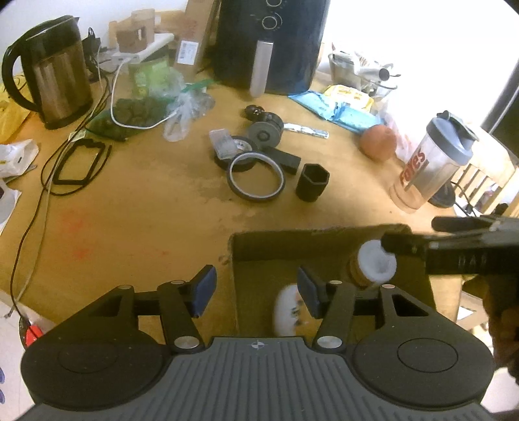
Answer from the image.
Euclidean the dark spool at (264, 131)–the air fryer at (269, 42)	203 millimetres
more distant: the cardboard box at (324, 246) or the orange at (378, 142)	the orange
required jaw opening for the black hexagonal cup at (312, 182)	40 millimetres
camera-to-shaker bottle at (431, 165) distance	300 millimetres
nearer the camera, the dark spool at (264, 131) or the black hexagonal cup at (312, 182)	the black hexagonal cup
